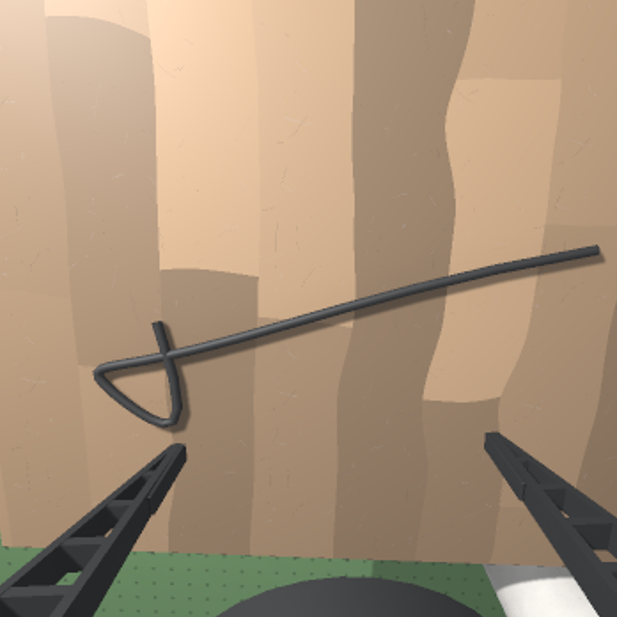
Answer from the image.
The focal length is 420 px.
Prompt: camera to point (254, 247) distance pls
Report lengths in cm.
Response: 26.0 cm

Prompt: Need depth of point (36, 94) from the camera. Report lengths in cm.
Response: 25.3 cm

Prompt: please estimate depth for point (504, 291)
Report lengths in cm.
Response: 25.6 cm

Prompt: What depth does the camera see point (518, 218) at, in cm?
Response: 24.8 cm

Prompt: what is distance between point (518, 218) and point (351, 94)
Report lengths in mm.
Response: 120 mm

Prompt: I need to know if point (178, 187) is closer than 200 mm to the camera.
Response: no

